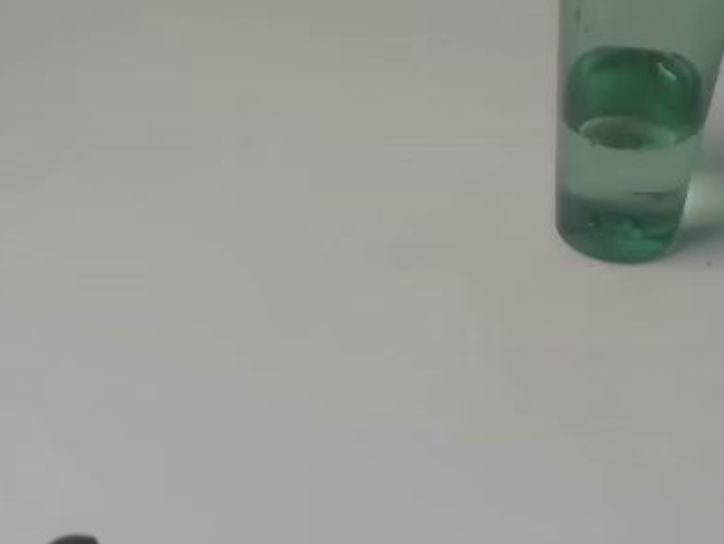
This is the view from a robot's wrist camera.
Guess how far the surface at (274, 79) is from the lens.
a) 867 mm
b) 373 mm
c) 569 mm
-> c
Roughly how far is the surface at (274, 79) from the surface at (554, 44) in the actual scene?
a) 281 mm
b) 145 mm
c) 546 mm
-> b
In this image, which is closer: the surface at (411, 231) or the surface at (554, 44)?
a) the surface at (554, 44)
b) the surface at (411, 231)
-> b
